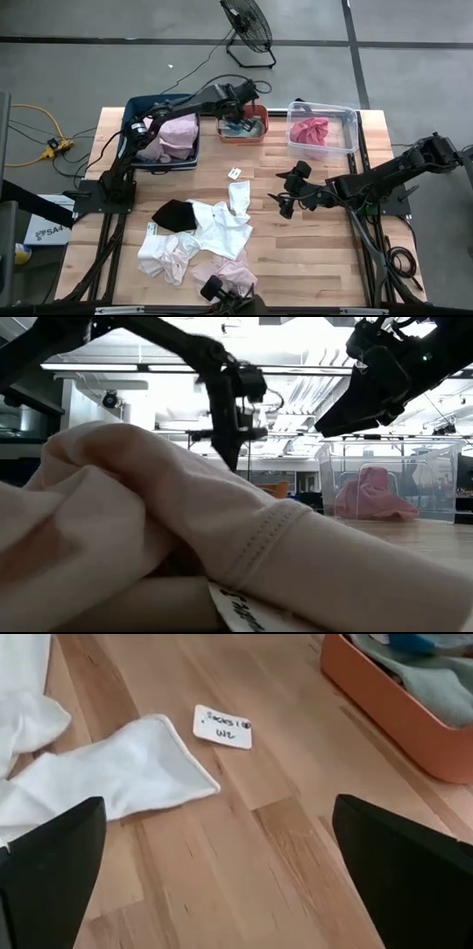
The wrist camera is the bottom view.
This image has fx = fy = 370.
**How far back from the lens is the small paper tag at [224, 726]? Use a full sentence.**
Seen from the camera, the small paper tag at [224, 726] lies at a depth of 0.310 metres.

